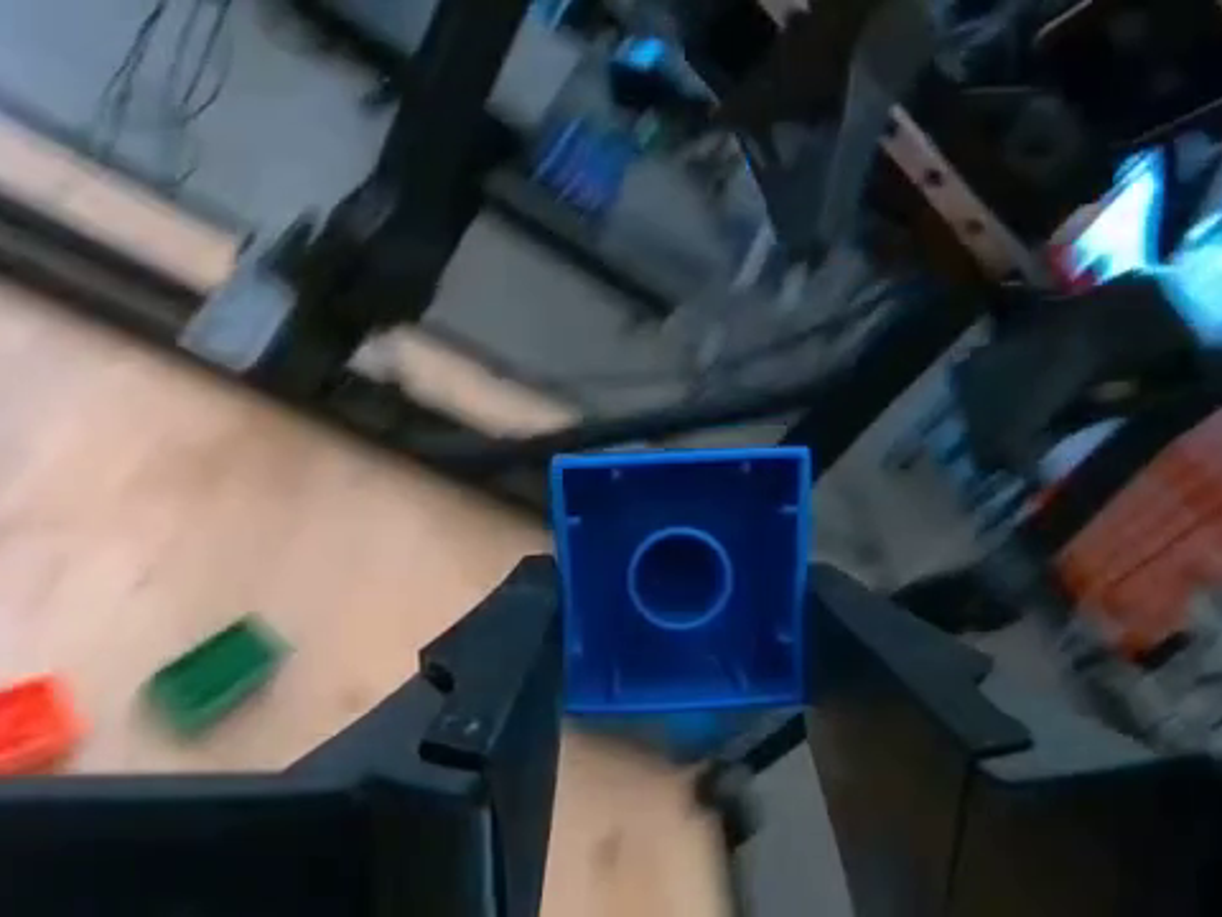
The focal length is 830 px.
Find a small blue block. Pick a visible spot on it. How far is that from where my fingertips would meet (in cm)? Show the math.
Where the fingertips would meet: at (666, 611), depth ~ 11.0 cm
Small blue block: at (681, 523), depth ~ 10.3 cm
Forward = object depth - fingertip depth = 10.3 - 11.0 = -0.7 cm
Right of the fingertips ~ 0.1 cm
Down from the fingertips ~ -1.2 cm
Distance = sqrt(forward**2 + right**2 + down**2) = sqrt((-0.7)**2 + 0.1**2 + (-1.2)**2) = 1.4 cm
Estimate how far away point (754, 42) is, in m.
0.238
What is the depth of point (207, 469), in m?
0.534
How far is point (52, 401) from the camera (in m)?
0.501
